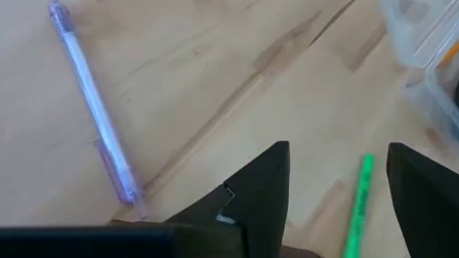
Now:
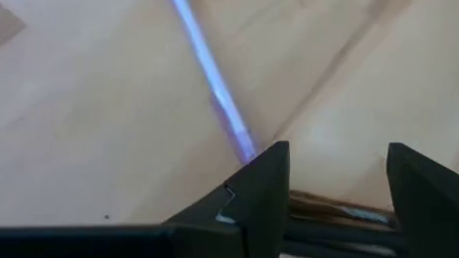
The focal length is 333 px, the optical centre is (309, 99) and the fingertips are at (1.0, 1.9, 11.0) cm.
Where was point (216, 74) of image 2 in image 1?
[103, 115]
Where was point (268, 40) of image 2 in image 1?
[159, 86]
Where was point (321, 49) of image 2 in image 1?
[209, 96]
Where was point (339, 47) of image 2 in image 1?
[227, 95]
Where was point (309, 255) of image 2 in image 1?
out of view
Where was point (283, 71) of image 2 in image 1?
[171, 115]
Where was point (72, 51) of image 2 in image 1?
out of view
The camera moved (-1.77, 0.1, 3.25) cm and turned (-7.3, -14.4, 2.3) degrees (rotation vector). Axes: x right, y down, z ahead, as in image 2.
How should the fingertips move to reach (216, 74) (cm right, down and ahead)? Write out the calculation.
In image 1: (103, 115)
Lens distortion: small, but the parallax is too slight for a reliable depth
Depth ≈ 19.5 cm
Right of the camera = (x - centre x) * depth / focal length = (216 - 309) * 19.5 / 333 = -5.4 cm
Down from the camera = (y - centre y) * depth / focal length = (74 - 99) * 19.5 / 333 = -1.5 cm
From the fingertips = (right, down, depth) - fingertips = (-5.4, -1.5, 19.5) - (1.0, 1.9, 11.0) = (-6.4, -3.4, 8.5) cm
Would closing now pinch that exact spot? no
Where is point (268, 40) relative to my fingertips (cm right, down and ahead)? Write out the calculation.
In image 1: (159, 86)
Lens distortion: small
Corrected for the turn = (159, 86) rotated by (7.3, 14.4, -2.3) degrees = (249, 50)
Parallax in x = 249 - 268 = -19 px
Pixels from centre = 249 - 309 = -60 px
Depth = (focal length * move right - pixels from centre * move ahead) / parallax = (333 * (-1.77) - (-60) * 3.25) / (-19) = (-589.41 - (-195)) / (-19) = -394.41 / (-19) = 20.8 cm
Right of the camera = (x - centre x) * depth / focal length = (268 - 309) * 20.8 / 333 = -2.6 cm
Down from the camera = (y - centre y) * depth / focal length = (40 - 99) * 20.8 / 333 = -3.7 cm
From the fingertips = (right, down, depth) - fingertips = (-2.6, -3.7, 20.8) - (1.0, 1.9, 11.0) = (-3.6, -5.6, 9.8) cm
Would closing now pinch that exact spot? no
